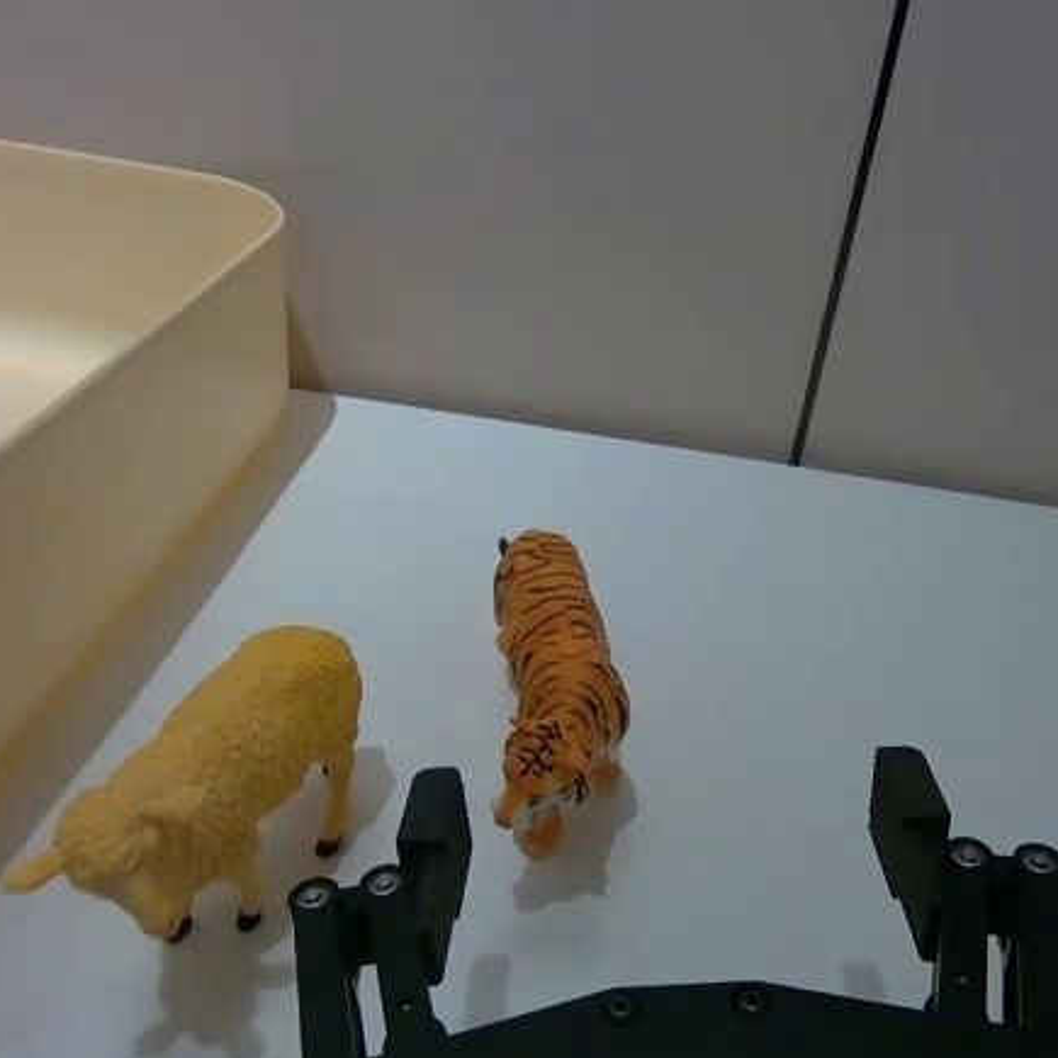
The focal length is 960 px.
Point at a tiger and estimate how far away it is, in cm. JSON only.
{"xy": [558, 665], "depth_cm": 22.1}
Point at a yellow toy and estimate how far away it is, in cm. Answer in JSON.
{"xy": [220, 774], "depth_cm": 18.7}
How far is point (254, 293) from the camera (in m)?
0.305
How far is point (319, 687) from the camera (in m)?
0.214
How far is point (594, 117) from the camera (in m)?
0.334
